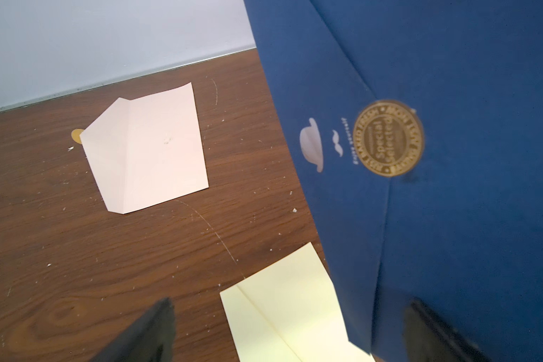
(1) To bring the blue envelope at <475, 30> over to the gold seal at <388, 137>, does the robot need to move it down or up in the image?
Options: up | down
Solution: down
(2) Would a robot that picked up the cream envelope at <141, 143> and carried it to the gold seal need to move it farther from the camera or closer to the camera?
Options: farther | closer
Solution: closer
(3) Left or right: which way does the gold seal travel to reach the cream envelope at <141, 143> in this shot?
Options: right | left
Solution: left
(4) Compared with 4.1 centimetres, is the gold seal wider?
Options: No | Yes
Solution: No
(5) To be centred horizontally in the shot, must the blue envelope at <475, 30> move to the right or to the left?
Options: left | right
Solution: left
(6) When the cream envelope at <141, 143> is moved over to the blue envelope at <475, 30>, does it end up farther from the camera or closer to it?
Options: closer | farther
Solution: closer
